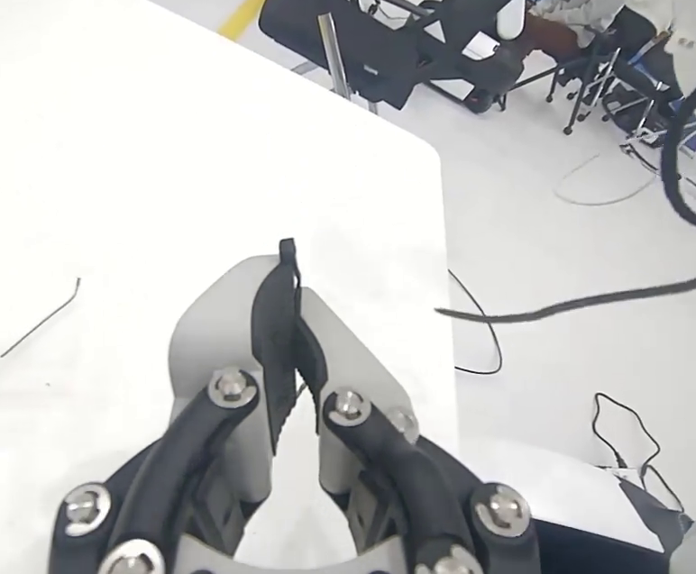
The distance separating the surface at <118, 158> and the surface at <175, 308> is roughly 0.5 feet.
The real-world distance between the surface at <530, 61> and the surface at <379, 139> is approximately 9.9 feet.
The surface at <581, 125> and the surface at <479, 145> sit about 4.4 feet from each other.
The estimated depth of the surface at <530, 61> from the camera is 9.9 feet.
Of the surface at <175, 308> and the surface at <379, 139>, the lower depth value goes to the surface at <175, 308>.
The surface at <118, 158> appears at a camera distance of 1.2 feet.
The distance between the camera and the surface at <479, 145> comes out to 7.6 feet.
